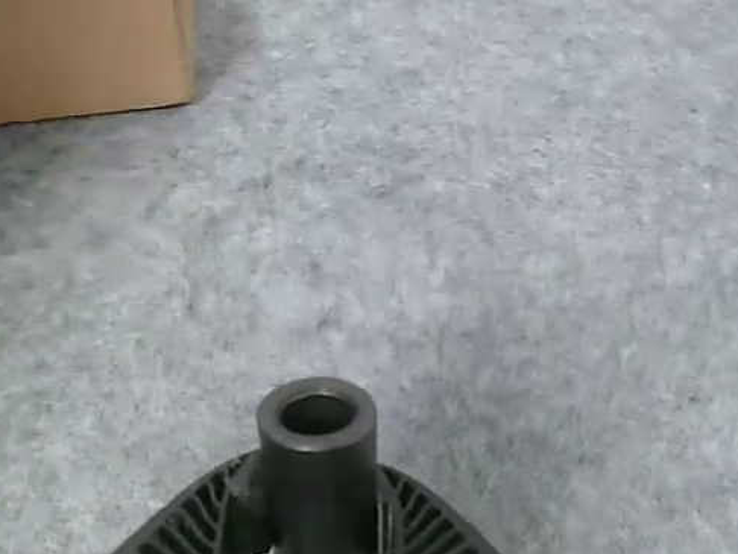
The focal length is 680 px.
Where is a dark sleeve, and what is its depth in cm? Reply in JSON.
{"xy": [318, 478], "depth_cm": 11.2}
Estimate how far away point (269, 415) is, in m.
0.118
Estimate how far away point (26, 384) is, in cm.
24.3
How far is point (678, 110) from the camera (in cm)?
33.8
